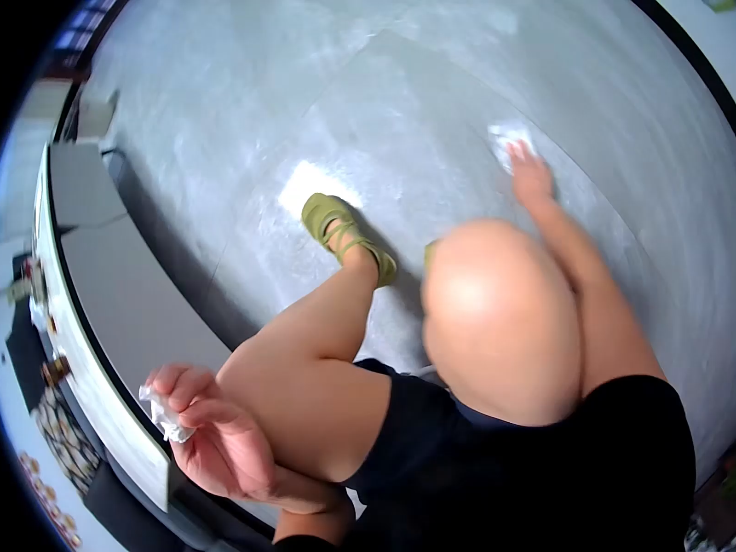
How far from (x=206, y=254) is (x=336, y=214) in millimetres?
450

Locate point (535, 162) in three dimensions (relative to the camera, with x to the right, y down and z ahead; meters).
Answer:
(0.314, -0.226, 0.443)

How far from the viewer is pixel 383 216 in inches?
23.22

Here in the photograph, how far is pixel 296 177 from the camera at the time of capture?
624mm

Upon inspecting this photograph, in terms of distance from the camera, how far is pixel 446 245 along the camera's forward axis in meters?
0.193

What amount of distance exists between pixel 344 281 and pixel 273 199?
33.8 cm

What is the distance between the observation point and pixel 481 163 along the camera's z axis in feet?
1.684

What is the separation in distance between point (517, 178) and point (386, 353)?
486mm

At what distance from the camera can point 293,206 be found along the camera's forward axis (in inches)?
25.02

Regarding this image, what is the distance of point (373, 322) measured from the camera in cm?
64.5

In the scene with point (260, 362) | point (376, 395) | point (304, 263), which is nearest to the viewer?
point (260, 362)

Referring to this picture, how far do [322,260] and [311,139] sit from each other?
0.287 metres

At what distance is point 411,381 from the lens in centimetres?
33.0

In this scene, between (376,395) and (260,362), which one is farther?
(376,395)

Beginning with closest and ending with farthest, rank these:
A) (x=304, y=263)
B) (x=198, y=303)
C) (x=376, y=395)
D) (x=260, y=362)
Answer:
(x=260, y=362), (x=376, y=395), (x=304, y=263), (x=198, y=303)

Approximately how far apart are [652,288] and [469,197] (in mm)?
562

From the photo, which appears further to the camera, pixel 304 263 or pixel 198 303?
pixel 198 303

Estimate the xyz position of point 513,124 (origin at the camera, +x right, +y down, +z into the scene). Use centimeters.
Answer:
(28.9, -32.5, 46.9)

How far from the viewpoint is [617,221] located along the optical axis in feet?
1.489

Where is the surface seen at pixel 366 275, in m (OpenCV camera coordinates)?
(-0.002, -0.002, 0.490)

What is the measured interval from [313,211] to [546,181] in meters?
0.454

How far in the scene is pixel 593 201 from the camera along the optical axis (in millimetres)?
463
